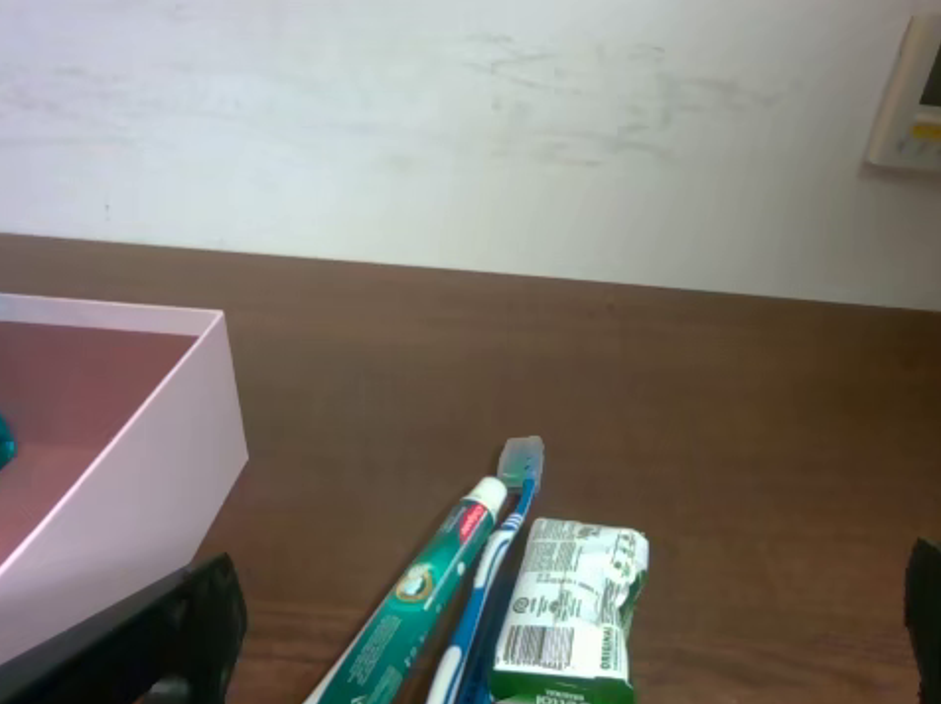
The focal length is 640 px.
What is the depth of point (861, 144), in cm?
58.0
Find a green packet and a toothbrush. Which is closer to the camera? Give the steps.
Green packet: pixel (561, 659), depth ~ 23.5 cm
Toothbrush: pixel (521, 462), depth ~ 36.1 cm
Depths: 23.5 < 36.1
Answer: green packet
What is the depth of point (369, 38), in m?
0.519
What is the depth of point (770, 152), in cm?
58.0
